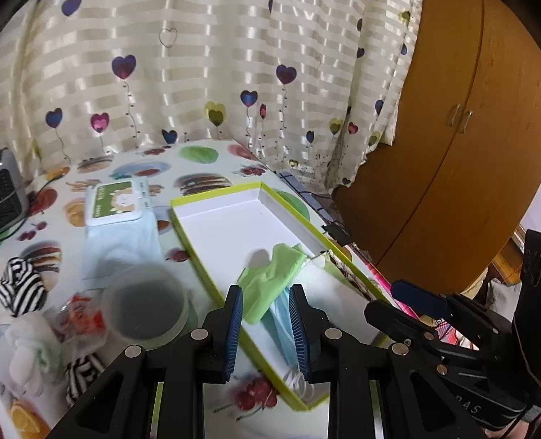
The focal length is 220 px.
> Which is nearer to the camera, would you say: pixel [202, 136] or pixel [197, 396]?
1: pixel [197, 396]
2: pixel [202, 136]
1
> Which is nearer to the camera, would you say: pixel [387, 194] or pixel [220, 421]?
1: pixel [220, 421]
2: pixel [387, 194]
1
> Which is nearer to the camera, would you say: pixel [112, 99] or pixel [353, 209]?
1: pixel [112, 99]
2: pixel [353, 209]
1
